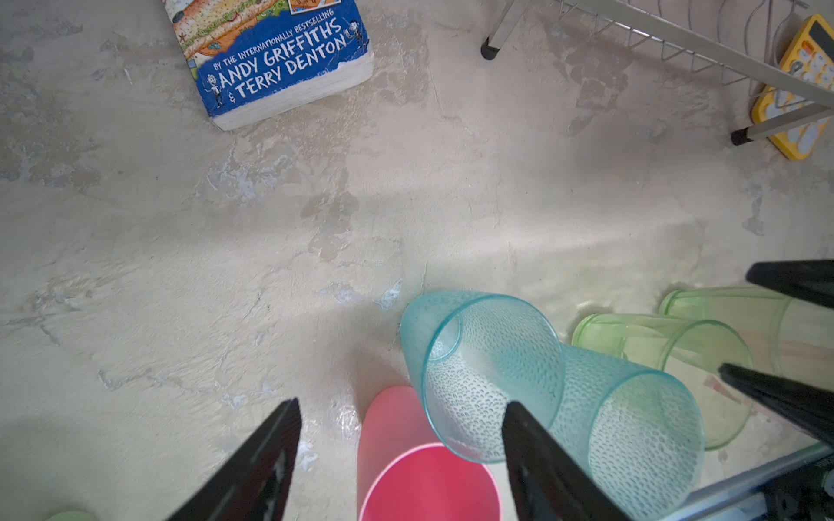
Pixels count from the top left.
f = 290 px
Query: Would the book seen at x=273, y=55 have to move rightward in the image to sit directly above or below the pink cup seen at x=418, y=492?
Result: Yes
Query: On a centred gripper, which side is a bumper pad against the book seen at x=273, y=55 least needed, right or left?
Result: Right
